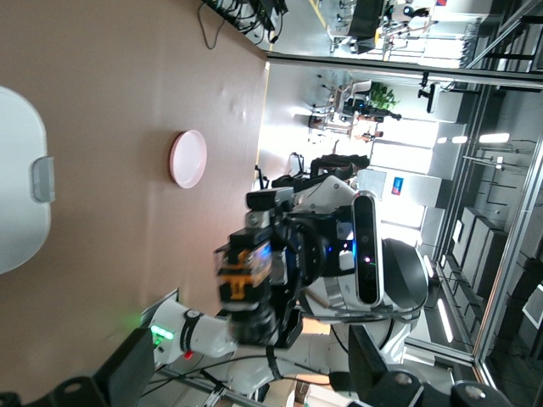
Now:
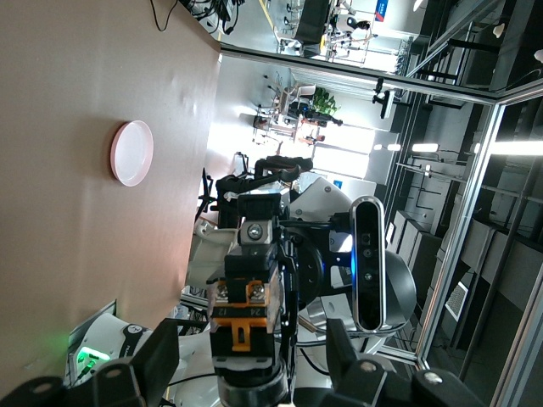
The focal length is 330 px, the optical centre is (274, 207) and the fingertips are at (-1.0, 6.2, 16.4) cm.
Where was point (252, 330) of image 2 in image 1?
[245, 285]
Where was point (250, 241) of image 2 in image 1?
[250, 226]
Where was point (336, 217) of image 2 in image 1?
[340, 209]
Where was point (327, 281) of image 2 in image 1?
[333, 261]
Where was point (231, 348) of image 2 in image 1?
[231, 296]
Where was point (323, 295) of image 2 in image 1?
[330, 275]
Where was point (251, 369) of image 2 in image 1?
[243, 310]
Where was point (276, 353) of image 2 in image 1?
[264, 303]
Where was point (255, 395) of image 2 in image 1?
[249, 329]
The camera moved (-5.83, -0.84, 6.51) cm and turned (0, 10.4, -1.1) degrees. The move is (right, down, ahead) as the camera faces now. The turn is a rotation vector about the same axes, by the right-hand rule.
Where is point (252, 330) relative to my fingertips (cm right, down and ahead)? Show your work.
Same point in image 1: (245, 285)
Lens distortion: small
Corrected for the turn = (245, 285) rotated by (0, -10.4, 1.1) degrees = (181, 286)
Disparity in x = 181 - 252 = -71 px
Pixels from centre = 181 - 274 = -93 px
Depth = (focal length × move right - pixels from centre × move ahead) / disparity = (330 × (-5.83) - (-93) × 6.51) / (-71) = (-1923.9 - (-605.43)) / (-71) = -1318.47 / (-71) = 18.6 cm
Right of the camera = (x - centre x) × depth / focal length = (252 - 274) × 18.6 / 330 = -1.2 cm
Down from the camera = (y - centre y) × depth / focal length = (330 - 207) × 18.6 / 330 = 6.9 cm
From the fingertips = (right, down, depth) - fingertips = (-1.2, 6.9, 18.6) - (-1.0, 6.2, 16.4) = (-0.2, 0.7, 2.2) cm
Between the fingers? no
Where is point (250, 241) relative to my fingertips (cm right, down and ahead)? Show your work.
Same point in image 1: (250, 226)
Lens distortion: small
Corrected for the turn = (250, 226) rotated by (0, -10.4, 1.1) degrees = (188, 226)
Disparity in x = 188 - 250 = -62 px
Pixels from centre = 188 - 274 = -86 px
Depth = (focal length × move right - pixels from centre × move ahead) / disparity = (330 × (-5.83) - (-86) × 6.51) / (-62) = (-1923.9 - (-559.86)) / (-62) = -1364.04 / (-62) = 22.0 cm
Right of the camera = (x - centre x) × depth / focal length = (250 - 274) × 22.0 / 330 = -1.6 cm
Down from the camera = (y - centre y) × depth / focal length = (241 - 207) × 22.0 / 330 = 2.3 cm
From the fingertips = (right, down, depth) - fingertips = (-1.6, 2.3, 22.0) - (-1.0, 6.2, 16.4) = (-0.6, -3.9, 5.6) cm
Between the fingers? no
